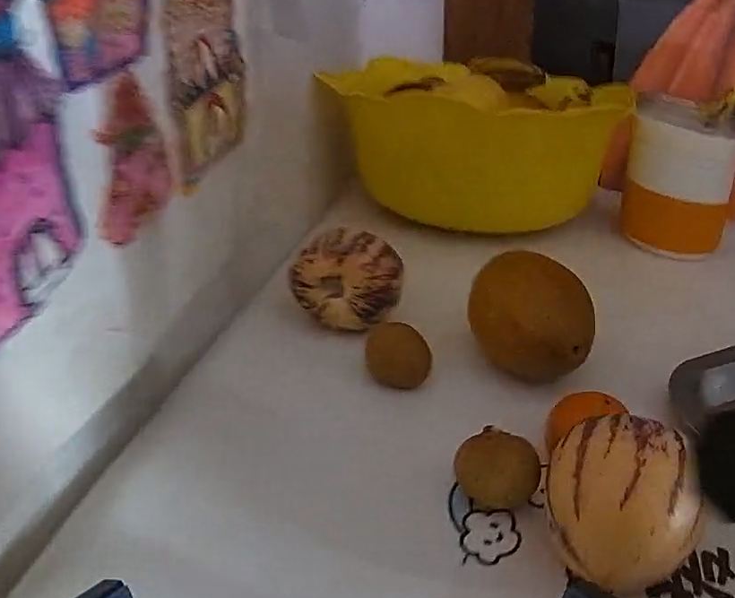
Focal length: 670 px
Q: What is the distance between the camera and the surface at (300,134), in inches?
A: Depth: 16.3 inches.
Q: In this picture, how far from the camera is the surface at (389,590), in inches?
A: Maybe 7.2 inches.
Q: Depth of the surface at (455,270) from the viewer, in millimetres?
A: Looks like 390 millimetres.
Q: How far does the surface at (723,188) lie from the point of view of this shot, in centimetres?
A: Close to 41.0 centimetres.
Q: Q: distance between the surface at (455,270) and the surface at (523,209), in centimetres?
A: 6.7 centimetres or so.
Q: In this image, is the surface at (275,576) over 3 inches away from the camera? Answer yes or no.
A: Yes
